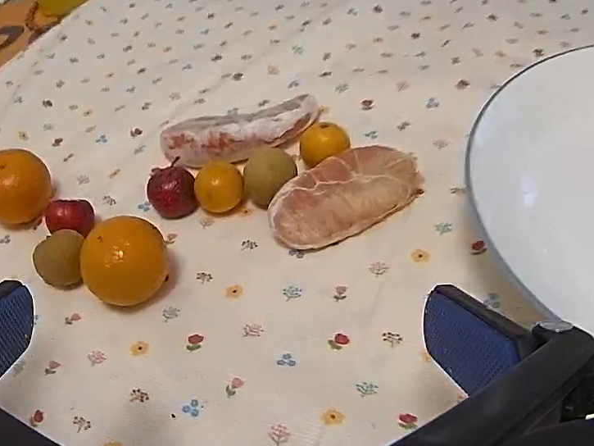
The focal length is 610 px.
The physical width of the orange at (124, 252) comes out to 3.8 cm.
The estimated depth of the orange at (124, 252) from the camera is 24.5 cm.
